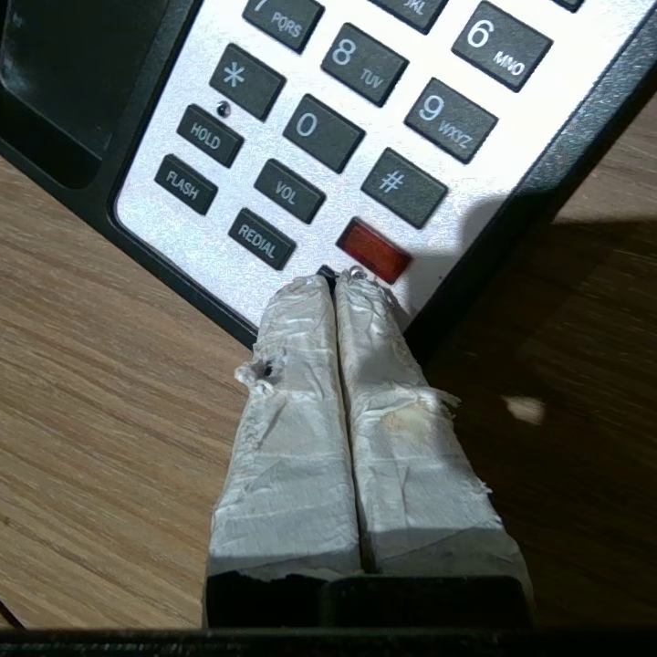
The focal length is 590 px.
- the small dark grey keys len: 15 mm
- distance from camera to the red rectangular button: 119 mm
